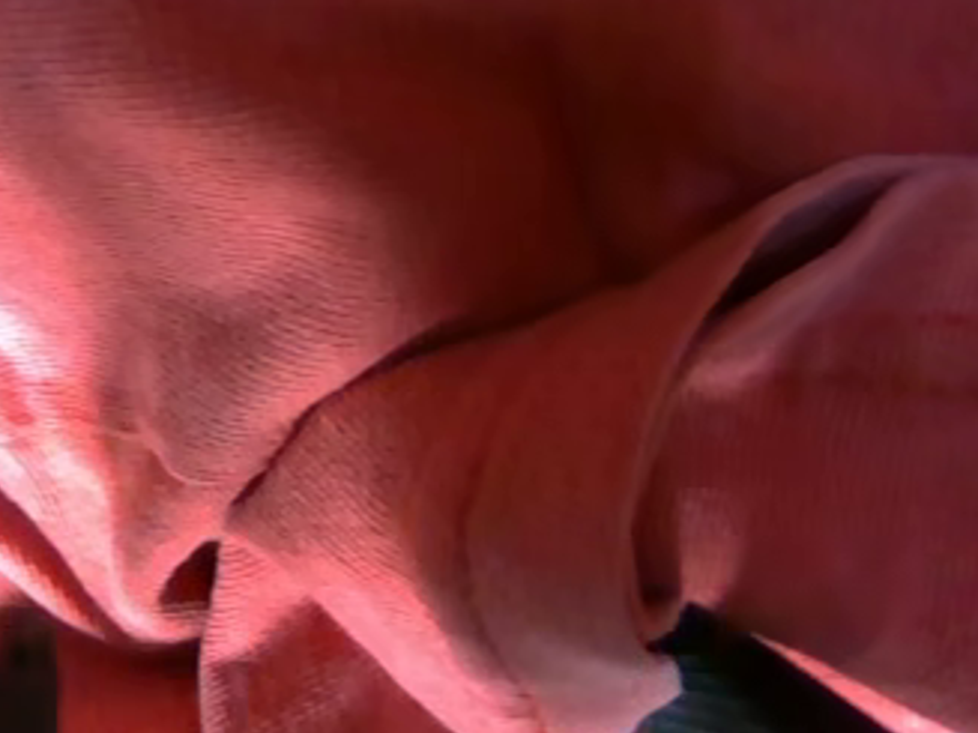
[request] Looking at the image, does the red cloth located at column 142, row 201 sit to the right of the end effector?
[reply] No.
